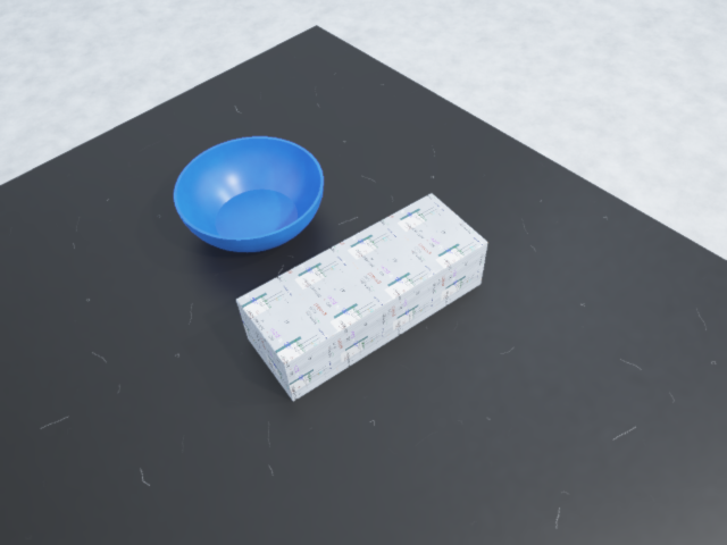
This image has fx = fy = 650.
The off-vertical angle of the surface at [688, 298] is 90°.
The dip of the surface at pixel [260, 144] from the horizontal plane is 79°.
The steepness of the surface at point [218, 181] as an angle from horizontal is 51°.
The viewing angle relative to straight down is 39°.
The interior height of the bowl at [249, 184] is 49 millimetres.
